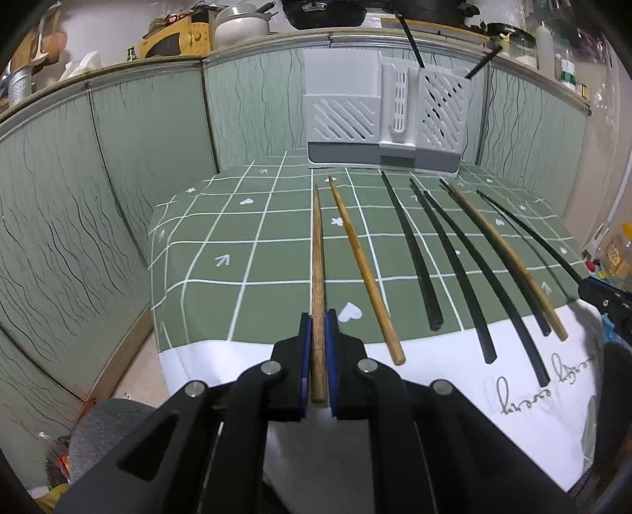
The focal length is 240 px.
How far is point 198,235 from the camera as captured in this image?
213mm

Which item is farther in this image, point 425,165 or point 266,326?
point 425,165

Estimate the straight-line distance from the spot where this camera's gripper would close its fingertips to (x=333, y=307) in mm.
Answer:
25

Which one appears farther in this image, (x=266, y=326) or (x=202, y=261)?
(x=202, y=261)

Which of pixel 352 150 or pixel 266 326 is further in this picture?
pixel 352 150

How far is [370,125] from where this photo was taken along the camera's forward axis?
0.942ft

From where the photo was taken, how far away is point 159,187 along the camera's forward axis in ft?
1.926

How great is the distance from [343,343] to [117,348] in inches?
28.44

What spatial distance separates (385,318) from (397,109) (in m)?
0.282

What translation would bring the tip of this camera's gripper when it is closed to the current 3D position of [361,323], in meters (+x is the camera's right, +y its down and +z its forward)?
(0.028, 0.002, 0.012)

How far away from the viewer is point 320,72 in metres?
0.259

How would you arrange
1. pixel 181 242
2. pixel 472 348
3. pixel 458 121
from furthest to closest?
pixel 458 121 → pixel 181 242 → pixel 472 348

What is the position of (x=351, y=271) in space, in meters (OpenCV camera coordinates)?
(0.025, 0.007, 0.174)

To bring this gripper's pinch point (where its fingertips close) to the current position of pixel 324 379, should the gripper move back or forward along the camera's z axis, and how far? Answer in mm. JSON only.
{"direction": "back", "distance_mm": 31}

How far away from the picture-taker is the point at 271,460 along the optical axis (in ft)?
0.286

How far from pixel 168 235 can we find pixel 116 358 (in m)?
0.569

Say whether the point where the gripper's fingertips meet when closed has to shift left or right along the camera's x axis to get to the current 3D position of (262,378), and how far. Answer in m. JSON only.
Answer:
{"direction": "left", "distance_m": 0.017}

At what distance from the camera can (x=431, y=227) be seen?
0.694 ft

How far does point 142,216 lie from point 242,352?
63.7 centimetres

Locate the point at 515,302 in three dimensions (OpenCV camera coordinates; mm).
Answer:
(155, 32, 140)

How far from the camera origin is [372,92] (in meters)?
0.260

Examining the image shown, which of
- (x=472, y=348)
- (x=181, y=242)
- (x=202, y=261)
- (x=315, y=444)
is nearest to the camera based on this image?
(x=315, y=444)

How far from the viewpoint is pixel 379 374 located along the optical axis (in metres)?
0.074

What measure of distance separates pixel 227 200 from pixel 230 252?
0.099m

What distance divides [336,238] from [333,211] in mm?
44

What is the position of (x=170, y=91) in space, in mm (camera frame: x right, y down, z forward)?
(-439, -513, 499)

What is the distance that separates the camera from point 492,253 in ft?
0.596
